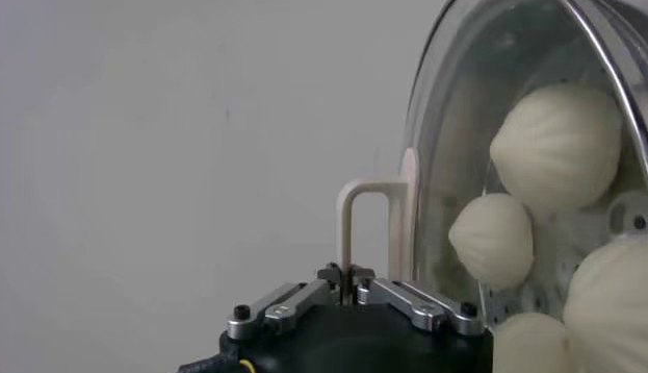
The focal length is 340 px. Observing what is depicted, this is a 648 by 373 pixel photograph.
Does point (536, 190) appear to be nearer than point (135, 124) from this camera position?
Yes

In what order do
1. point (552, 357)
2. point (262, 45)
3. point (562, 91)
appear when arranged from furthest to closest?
point (262, 45), point (562, 91), point (552, 357)

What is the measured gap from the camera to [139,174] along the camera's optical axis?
0.506 m

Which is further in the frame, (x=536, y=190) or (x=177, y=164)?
(x=177, y=164)

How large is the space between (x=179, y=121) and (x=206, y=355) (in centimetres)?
35.3

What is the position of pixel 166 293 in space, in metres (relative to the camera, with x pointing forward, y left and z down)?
(0.511, 0.237, 0.160)

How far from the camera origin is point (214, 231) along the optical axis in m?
0.506

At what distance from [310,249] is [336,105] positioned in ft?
0.700

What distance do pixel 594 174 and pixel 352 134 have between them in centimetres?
33.9

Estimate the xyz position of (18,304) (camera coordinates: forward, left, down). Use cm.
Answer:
(51.4, 46.6, 17.9)

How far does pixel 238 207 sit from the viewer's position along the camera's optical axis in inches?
19.86

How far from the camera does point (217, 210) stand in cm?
50.5

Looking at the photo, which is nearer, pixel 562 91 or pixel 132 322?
pixel 562 91

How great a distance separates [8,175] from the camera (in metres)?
0.508

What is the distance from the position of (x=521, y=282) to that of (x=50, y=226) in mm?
618

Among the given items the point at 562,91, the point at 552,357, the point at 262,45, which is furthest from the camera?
the point at 262,45

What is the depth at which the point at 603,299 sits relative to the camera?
0.443 ft

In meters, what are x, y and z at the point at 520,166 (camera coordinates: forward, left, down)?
(0.210, -0.121, -0.012)

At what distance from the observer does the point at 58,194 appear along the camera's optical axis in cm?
50.9

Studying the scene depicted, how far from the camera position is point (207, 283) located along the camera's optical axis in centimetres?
50.9

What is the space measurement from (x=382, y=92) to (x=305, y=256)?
0.870 ft

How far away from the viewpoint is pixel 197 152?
504 millimetres

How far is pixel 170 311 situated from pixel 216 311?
7.2 centimetres
